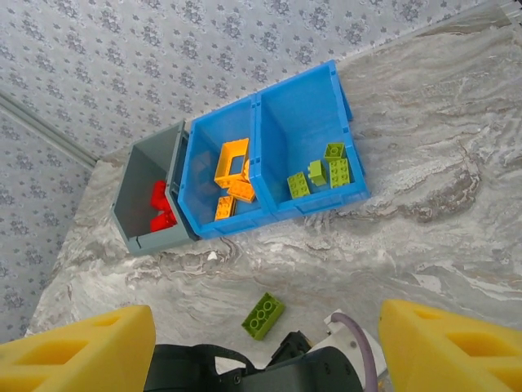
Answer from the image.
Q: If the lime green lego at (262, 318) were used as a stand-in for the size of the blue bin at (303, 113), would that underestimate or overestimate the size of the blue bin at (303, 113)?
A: underestimate
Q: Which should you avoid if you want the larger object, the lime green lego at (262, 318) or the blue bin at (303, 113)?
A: the lime green lego
